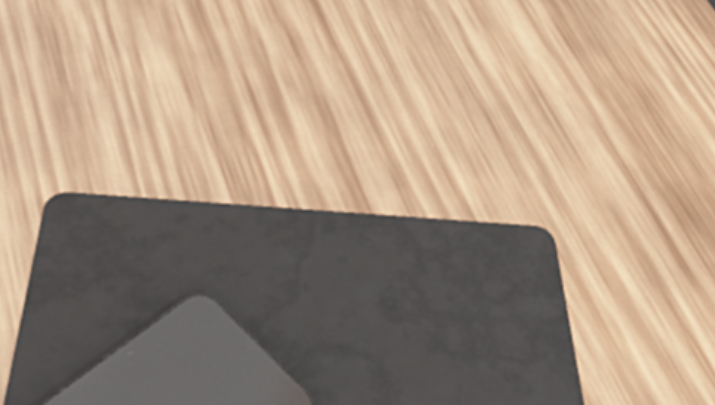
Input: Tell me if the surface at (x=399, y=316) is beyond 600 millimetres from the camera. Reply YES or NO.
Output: NO
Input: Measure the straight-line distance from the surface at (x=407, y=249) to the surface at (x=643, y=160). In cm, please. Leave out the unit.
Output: 14.1
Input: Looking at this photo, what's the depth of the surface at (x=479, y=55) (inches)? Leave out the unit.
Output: 17.4
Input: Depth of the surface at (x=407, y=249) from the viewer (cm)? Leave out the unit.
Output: 36.3
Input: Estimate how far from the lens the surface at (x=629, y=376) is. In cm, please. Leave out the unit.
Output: 34.6
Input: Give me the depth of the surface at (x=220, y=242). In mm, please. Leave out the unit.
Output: 349
